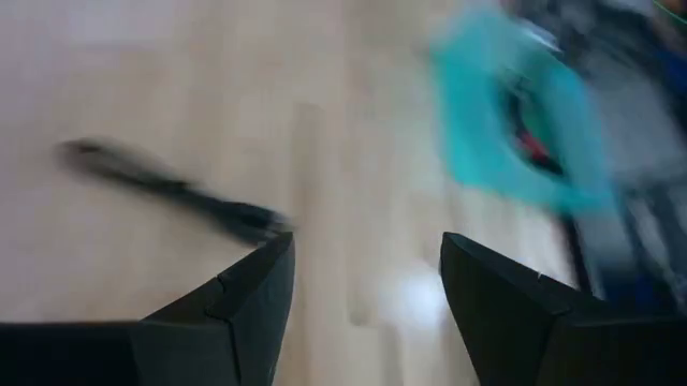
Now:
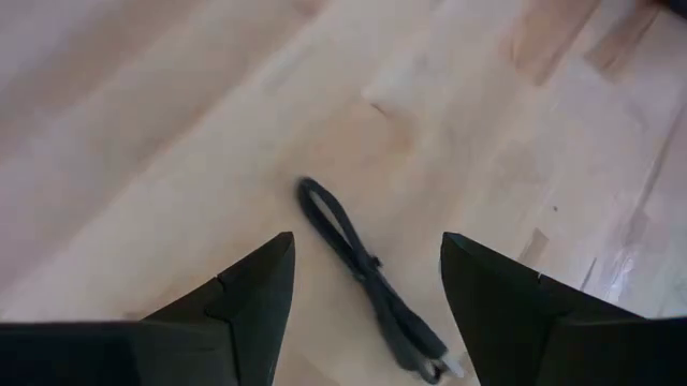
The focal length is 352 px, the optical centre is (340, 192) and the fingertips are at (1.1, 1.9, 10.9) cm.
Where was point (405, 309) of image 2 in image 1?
[226, 202]
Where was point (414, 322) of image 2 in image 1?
[238, 207]
